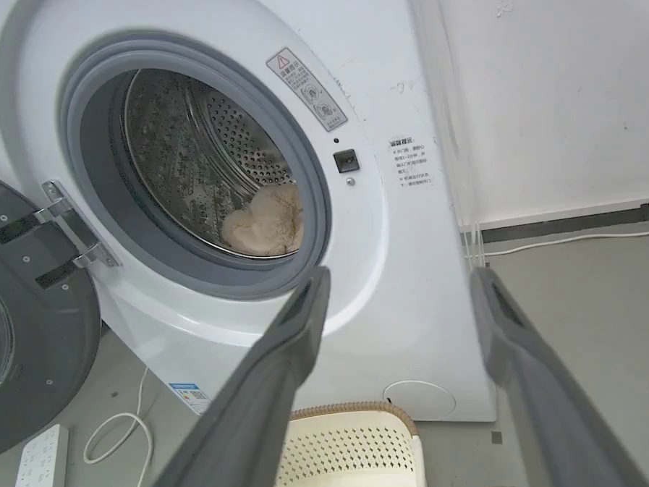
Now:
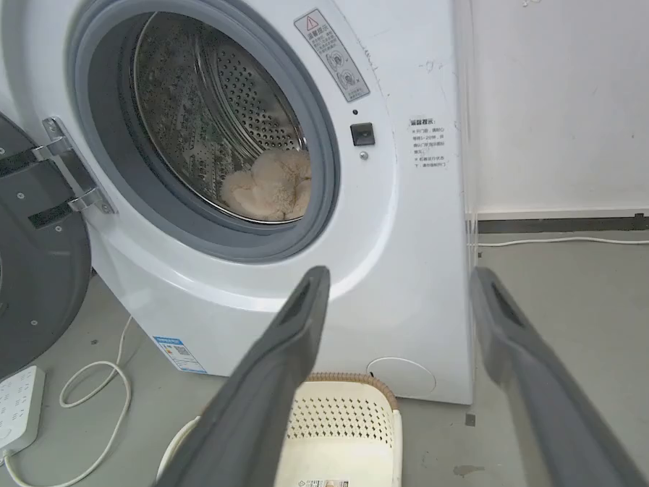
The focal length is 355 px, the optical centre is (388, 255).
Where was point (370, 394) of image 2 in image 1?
[389, 421]
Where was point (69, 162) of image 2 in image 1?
[70, 221]
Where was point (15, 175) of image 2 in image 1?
[19, 239]
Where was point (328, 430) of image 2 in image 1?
[350, 463]
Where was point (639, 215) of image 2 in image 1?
[645, 205]
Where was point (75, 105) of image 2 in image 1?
[71, 166]
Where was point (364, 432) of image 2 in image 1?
[387, 461]
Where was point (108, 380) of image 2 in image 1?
[130, 432]
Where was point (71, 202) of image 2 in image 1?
[76, 259]
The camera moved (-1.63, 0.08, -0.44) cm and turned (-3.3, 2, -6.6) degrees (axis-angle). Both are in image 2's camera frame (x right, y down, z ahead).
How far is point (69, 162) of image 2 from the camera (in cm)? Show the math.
Match in image 1: (70, 221)
Lens distortion: too large to triangulate
Estimated depth ≈ 45.6 cm
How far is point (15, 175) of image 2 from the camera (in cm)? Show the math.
Match in image 1: (19, 239)
Lens distortion: too large to triangulate
Estimated depth ≈ 41.1 cm
